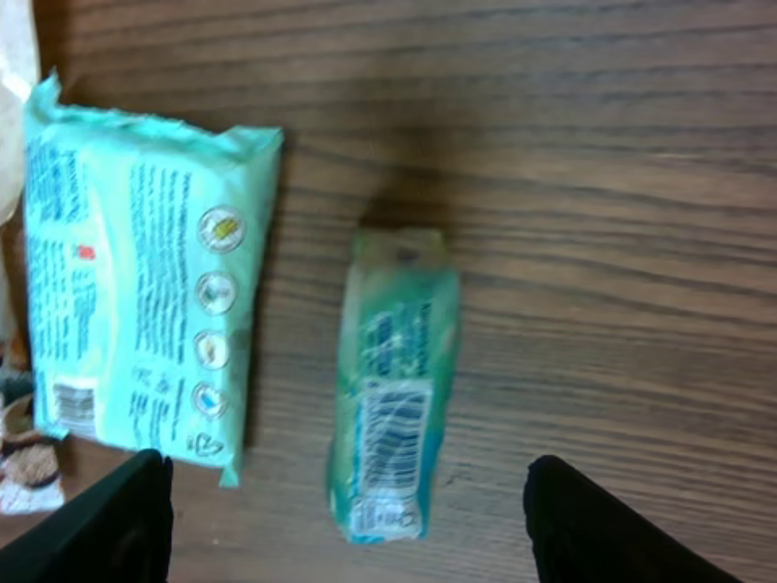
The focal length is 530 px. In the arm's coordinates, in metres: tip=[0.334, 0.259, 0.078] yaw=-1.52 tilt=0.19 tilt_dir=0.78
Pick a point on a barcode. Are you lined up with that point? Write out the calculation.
Barcode: at (394, 405)
Spot straight below the gripper: (379, 398)
Gap right in the picture: about 0.003 m
Gap up in the picture: about -0.002 m
Picture right, in the arm's axes = (cos(yaw), sin(yaw)) = (cos(-1.52), sin(-1.52)) = (0.051, -0.999)
Picture up, in the arm's axes = (-sin(yaw), cos(yaw)) = (0.999, 0.051)
Move = gap right * picture right + gap up * picture up = 0.003 * (0.051, -0.999) + (-0.002) * (0.999, 0.051) = (-0.002, -0.003) m
Target = tip + move = (0.334, 0.259) + (-0.002, -0.003) = (0.332, 0.256) m
Length of the move = sqrt((-0.002)^2 + (-0.003)^2) = 0.004 m
Lined up (within 0.02 m)? 0.004 < 0.02, so yes
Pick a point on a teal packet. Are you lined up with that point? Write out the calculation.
Teal packet: at (149, 188)
Spot straight below the gripper: (379, 398)
Gap right in the picture: about -0.067 m
Gap up in the picture: about 0.045 m
Picture right, in the arm's axes = (cos(yaw), sin(yaw)) = (cos(-1.52), sin(-1.52)) = (0.051, -0.999)
Picture up, in the arm's axes = (-sin(yaw), cos(yaw)) = (0.999, 0.051)
Move = gap right * picture right + gap up * picture up = -0.067 * (0.051, -0.999) + 0.045 * (0.999, 0.051) = (0.042, 0.069) m
Target = tip + move = (0.334, 0.259) + (0.042, 0.069) = (0.376, 0.328) m
Length of the move = sqrt(0.042^2 + 0.069^2) = 0.081 m
Lined up (within 0.02 m)? 0.081 >= 0.02, so no
